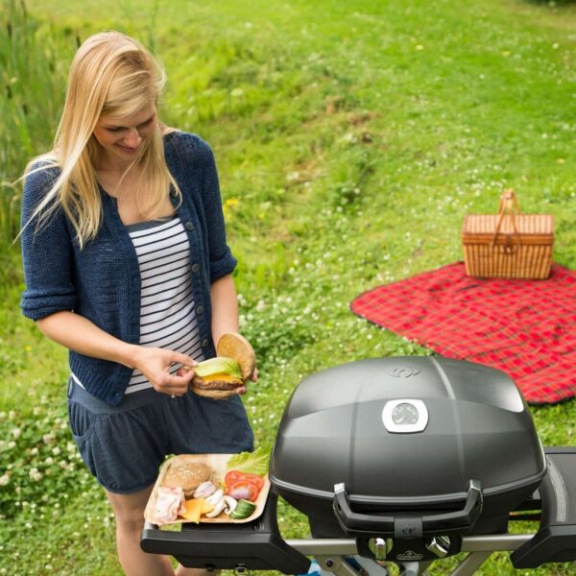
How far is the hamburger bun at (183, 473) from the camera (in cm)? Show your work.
Opposite edges: (162, 476), (212, 476)
True span ≈ 11.6 cm
Apparent span = 212 − 162 = 50 px
Focal length ≈ 860 px
Distance from the camera = focal length × true span ÷ apparent span = 860 × 11.6 ÷ 50 = 199.5 cm
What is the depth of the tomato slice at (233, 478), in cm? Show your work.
Opposite edges: (223, 480), (244, 480)
True span ≈ 4.8 cm
Apparent span = 244 − 223 = 21 px
Distance from the camera = focal length × true span ÷ apparent span = 860 × 4.8 ÷ 21 = 196.6 cm
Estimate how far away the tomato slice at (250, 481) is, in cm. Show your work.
Opposite edges: (239, 480), (263, 485)
True span ≈ 5.7 cm
Apparent span = √((263 − 239)² + (485 − 480)²) = 25 px
Distance from the camera = focal length × true span ÷ apparent span = 860 × 5.7 ÷ 25 = 196.1 cm
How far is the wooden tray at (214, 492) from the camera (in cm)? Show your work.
Opposite edges: (151, 492), (269, 488)
True span ≈ 27.1 cm
Apparent span = √((269 − 151)² + (492 − 488)²) = 118 px
Distance from the camera = focal length × true span ÷ apparent span = 860 × 27.1 ÷ 118 = 197.5 cm
